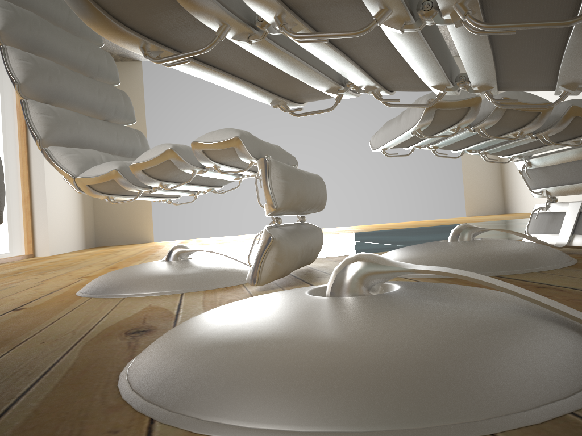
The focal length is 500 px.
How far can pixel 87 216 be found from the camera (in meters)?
6.23

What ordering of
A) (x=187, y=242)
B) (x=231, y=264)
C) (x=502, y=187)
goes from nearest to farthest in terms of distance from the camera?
(x=231, y=264)
(x=187, y=242)
(x=502, y=187)

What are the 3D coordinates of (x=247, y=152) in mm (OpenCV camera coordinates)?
(-101, -118, 1172)

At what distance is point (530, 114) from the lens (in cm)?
114

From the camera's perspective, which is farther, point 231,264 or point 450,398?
point 231,264

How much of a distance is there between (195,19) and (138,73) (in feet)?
22.3

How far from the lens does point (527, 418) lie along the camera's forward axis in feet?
1.17

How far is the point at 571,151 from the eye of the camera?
134 centimetres

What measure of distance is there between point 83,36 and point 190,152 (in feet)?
2.70

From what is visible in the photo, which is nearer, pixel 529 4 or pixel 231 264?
pixel 529 4

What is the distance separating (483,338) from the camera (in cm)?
43

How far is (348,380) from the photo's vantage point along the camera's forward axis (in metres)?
0.39

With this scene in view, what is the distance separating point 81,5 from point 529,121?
1025mm

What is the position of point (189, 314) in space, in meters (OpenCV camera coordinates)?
(-0.18, 0.20, 0.91)

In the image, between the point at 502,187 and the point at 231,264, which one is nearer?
the point at 231,264

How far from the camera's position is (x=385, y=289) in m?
0.63

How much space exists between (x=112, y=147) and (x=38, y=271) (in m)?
1.27

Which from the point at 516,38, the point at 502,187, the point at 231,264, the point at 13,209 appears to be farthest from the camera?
the point at 502,187

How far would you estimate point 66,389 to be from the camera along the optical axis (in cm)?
52

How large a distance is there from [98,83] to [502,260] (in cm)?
130

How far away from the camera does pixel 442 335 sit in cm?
44

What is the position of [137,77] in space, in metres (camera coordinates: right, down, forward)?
(-2.07, -1.69, 6.78)

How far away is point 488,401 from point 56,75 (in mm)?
1404
